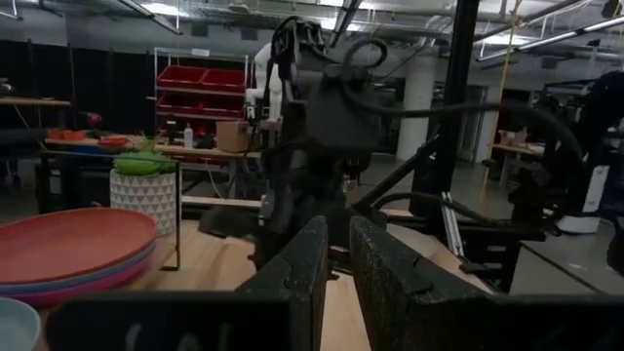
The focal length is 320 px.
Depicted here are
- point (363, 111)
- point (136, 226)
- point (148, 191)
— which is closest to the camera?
point (363, 111)

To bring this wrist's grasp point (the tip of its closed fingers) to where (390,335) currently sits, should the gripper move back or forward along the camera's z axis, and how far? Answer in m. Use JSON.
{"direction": "back", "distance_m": 0.040}

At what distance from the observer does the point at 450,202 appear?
70.2 cm

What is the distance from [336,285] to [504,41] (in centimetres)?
526.0

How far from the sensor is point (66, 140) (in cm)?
262.1

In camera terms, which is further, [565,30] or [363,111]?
[565,30]

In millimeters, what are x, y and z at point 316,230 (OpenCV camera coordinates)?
(1, 15, 93)

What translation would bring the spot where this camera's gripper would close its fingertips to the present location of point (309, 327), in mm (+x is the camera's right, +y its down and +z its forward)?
(-11, 7, -55)

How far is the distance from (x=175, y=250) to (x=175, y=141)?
2.64m

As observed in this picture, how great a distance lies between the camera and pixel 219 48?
4.54m

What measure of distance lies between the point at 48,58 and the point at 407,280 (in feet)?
15.78

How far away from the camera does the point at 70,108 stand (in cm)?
349.8

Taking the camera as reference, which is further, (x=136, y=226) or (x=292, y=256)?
(x=136, y=226)

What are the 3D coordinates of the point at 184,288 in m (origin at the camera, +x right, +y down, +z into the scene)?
(-0.187, 0.158, 0.453)

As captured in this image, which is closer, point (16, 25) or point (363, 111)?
point (363, 111)

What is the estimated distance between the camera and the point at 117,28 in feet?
13.90

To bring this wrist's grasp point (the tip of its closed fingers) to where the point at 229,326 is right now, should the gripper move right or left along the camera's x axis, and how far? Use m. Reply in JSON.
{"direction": "left", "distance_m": 0.019}

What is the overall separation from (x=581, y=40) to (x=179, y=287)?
593.1 cm

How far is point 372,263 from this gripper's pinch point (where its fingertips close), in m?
0.03

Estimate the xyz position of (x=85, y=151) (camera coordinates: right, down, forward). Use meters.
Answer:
(-1.896, -0.222, 2.587)

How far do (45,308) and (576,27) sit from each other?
580.7 centimetres

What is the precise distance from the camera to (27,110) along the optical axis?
329.8 centimetres

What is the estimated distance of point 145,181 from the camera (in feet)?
1.89

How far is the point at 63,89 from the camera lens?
11.617ft

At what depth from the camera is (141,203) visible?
58.0 cm

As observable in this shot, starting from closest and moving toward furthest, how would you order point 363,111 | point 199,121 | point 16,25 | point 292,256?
1. point 292,256
2. point 363,111
3. point 199,121
4. point 16,25

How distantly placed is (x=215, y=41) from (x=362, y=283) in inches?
200.40
